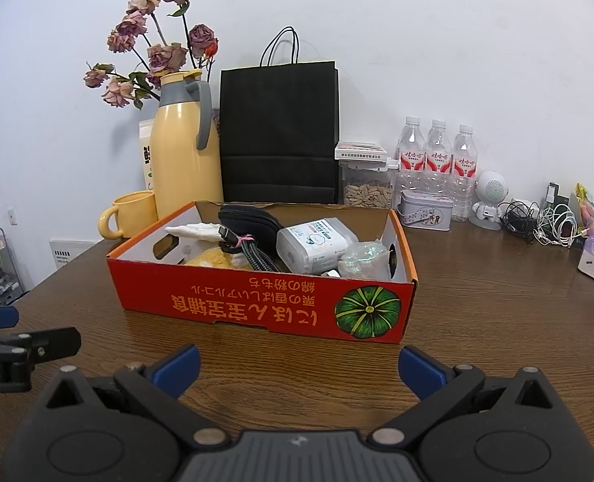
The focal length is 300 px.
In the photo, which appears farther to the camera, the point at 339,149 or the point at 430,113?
the point at 430,113

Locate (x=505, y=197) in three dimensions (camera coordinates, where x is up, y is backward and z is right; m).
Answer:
(0.115, -0.578, 0.477)

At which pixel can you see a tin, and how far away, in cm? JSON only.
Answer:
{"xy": [424, 213], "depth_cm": 56.7}

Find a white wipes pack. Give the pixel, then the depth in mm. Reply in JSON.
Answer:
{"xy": [315, 243], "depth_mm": 352}

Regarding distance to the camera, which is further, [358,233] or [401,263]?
[358,233]

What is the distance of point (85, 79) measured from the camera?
529mm

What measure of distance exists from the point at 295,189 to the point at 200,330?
15.85 inches

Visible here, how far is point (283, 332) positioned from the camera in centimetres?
28.7

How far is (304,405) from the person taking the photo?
0.684 ft

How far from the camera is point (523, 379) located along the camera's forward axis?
6.4 centimetres

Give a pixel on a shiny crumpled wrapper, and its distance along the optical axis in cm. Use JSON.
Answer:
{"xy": [363, 260], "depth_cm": 31.6}

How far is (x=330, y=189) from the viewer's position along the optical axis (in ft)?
2.011

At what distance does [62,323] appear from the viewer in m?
0.294

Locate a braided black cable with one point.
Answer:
(254, 254)

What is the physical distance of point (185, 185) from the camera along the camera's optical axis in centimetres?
52.5

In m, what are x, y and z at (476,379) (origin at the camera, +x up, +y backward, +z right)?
(-0.039, -0.071, 0.053)

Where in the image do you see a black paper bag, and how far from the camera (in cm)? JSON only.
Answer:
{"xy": [280, 132], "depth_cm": 60.0}

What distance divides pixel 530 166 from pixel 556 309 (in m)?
0.458

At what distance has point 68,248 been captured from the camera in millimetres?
1011

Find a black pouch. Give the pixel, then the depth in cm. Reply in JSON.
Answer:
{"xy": [246, 221], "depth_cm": 34.4}

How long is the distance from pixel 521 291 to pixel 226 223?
42.3 cm

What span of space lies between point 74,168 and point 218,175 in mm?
737
